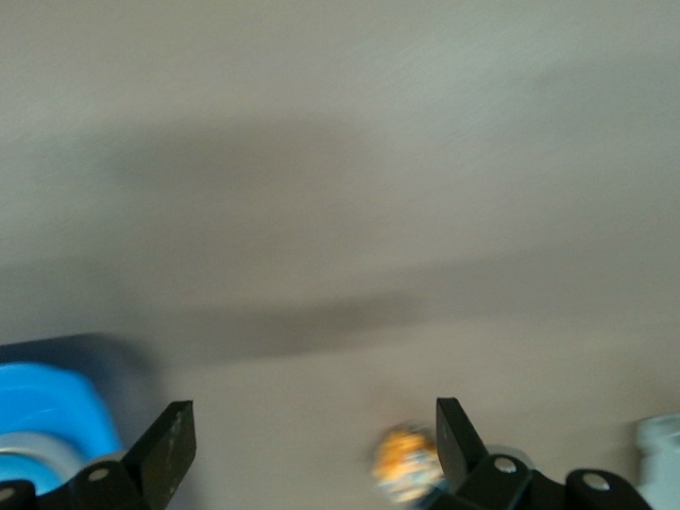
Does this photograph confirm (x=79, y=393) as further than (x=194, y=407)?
No

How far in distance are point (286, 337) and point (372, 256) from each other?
2.63 inches

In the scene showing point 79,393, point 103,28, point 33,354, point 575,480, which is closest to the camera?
point 575,480

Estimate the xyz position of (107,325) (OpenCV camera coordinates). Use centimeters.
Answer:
(-12.8, 3.8, 22.3)

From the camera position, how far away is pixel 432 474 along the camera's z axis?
9.13 inches

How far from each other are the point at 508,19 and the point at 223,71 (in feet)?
0.438

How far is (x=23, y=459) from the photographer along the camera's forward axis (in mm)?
223

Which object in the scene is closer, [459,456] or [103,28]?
[459,456]

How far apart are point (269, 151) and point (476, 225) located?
114 millimetres

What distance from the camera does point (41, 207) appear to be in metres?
0.202

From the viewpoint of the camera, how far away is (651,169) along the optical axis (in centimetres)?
21.4

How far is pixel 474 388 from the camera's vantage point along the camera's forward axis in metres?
0.249

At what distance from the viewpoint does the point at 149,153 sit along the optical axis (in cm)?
19.7

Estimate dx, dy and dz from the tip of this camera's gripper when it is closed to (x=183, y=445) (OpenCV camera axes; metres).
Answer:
(-0.043, 0.004, -0.026)

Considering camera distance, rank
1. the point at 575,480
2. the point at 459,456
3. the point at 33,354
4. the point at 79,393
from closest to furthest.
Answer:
the point at 575,480, the point at 459,456, the point at 79,393, the point at 33,354

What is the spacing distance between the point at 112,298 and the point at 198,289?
0.046m

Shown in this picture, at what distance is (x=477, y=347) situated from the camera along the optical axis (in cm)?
24.1

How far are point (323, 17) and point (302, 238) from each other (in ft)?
0.340

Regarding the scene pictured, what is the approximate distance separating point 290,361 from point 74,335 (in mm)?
119

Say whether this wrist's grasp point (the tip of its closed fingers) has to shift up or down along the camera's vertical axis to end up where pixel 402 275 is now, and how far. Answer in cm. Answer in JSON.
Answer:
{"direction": "up", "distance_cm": 4.9}

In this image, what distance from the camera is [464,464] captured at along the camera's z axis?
4.50 inches

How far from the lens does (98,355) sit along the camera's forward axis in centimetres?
22.8

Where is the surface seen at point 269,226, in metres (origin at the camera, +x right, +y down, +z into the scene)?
(-0.038, -0.015, 0.212)

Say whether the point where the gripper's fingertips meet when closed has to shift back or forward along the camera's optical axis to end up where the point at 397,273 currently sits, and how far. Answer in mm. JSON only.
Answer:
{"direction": "forward", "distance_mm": 60}

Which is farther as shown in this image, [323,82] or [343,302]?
[343,302]

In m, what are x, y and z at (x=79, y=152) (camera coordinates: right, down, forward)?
(-0.126, -0.050, 0.195)

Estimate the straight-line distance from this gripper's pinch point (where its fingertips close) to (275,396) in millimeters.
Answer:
88
